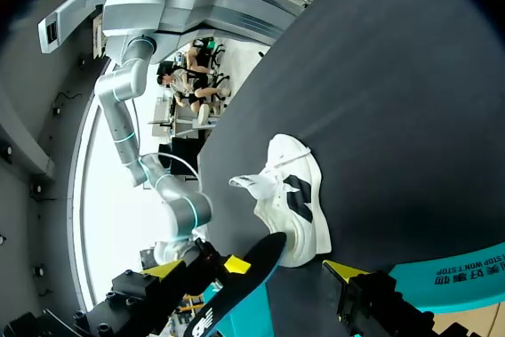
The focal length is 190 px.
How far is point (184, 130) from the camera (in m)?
3.099
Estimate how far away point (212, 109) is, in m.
2.976
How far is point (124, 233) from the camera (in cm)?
255.8
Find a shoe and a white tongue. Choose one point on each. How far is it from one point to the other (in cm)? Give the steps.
Shoe: at (284, 190), depth ≈ 34.9 cm
White tongue: at (260, 186), depth ≈ 32.8 cm
Difference in the image plane ≈ 4.6 cm
Depth difference = 34.9 - 32.8 = 2.1 cm
Total distance = √(difference in the image plane² + depth difference²) = √(4.6² + 2.1²) = 5.1 cm
